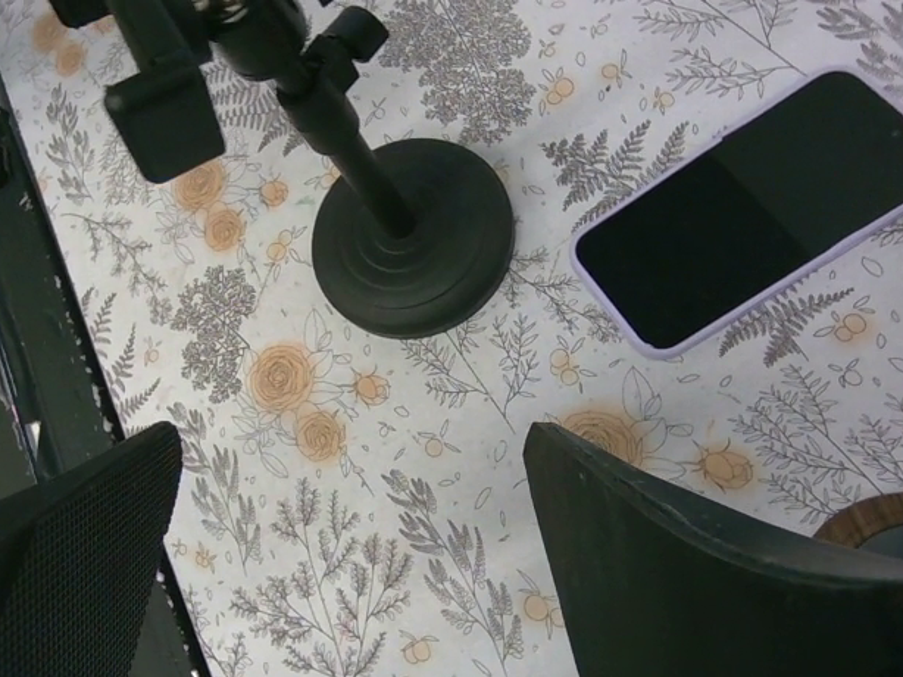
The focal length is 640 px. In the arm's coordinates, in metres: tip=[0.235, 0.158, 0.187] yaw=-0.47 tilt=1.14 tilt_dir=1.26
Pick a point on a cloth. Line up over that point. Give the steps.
Cloth: pixel (358, 555)
Spot straight below the gripper: (480, 477)
Gap right in the image ≈ -0.065 m
Gap up in the image ≈ -0.039 m
Image right, in the arm's axes = (cos(yaw), sin(yaw)) = (cos(-0.47), sin(-0.47)) = (0.892, -0.453)
Image up, in the arm's axes = (-sin(yaw), cos(yaw)) = (0.453, 0.892)
Move = gap right × image right + gap up × image up = -0.065 × (0.892, -0.453) + (-0.039) × (0.453, 0.892) = (-0.076, -0.005) m
Goal = tip + move = (0.235, 0.158) + (-0.076, -0.005) = (0.159, 0.153) m
Length of the move = √((-0.076)² + (-0.005)²) = 0.076 m
Lined up to begin with (within 0.02 m)? 0.076 ≥ 0.02, so no
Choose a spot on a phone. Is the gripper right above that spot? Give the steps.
Phone: pixel (808, 177)
Spot straight below the gripper: (480, 477)
Gap right in the image ≈ 0.156 m
Gap up in the image ≈ 0.128 m
Image right, in the arm's axes = (cos(yaw), sin(yaw)) = (cos(-0.47), sin(-0.47)) = (0.892, -0.453)
Image up, in the arm's axes = (-sin(yaw), cos(yaw)) = (0.453, 0.892)
Move = gap right × image right + gap up × image up = 0.156 × (0.892, -0.453) + 0.128 × (0.453, 0.892) = (0.197, 0.044) m
Goal = tip + move = (0.235, 0.158) + (0.197, 0.044) = (0.432, 0.202) m
Length of the move = √(0.197² + 0.044²) = 0.202 m
Lined up (within 0.02 m)? 0.202 ≥ 0.02, so no
